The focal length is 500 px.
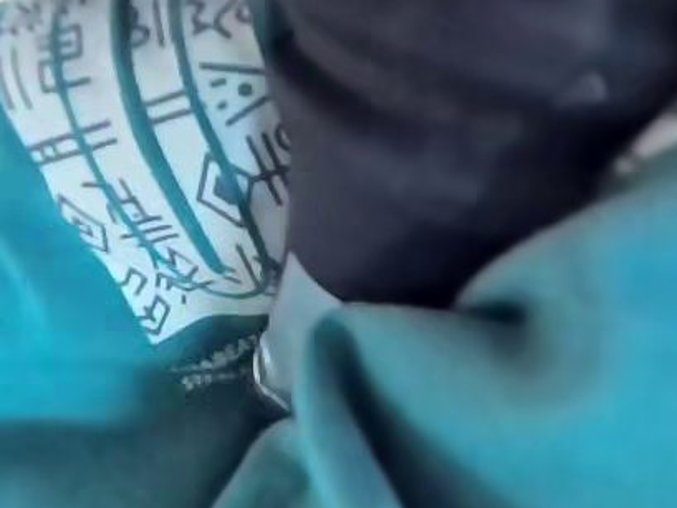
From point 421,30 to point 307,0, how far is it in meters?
0.02

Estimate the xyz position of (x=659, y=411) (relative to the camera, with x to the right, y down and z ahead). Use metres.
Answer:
(0.042, 0.020, 0.074)

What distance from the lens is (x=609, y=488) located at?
83 mm

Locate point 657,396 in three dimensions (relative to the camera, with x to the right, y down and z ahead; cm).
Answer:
(4.1, 1.8, 7.2)

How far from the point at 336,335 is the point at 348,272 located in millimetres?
13

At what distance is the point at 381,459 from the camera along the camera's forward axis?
0.07 m

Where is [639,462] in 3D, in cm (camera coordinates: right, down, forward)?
(4.2, 2.9, 7.9)

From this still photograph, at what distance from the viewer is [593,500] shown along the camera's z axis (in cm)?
8.1

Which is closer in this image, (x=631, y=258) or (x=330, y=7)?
(x=631, y=258)

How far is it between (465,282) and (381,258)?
0.01m

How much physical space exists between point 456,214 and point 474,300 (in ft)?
0.04

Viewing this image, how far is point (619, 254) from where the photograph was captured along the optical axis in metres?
0.05

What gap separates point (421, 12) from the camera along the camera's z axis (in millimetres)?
71

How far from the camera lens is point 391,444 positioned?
0.218ft

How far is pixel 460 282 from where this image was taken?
74 millimetres

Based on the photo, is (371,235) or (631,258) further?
(371,235)

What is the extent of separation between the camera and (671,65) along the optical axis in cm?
6.1

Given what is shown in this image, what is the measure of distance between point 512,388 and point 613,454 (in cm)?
2.9

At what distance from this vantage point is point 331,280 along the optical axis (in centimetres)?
8.4

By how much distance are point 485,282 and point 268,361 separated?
42 mm
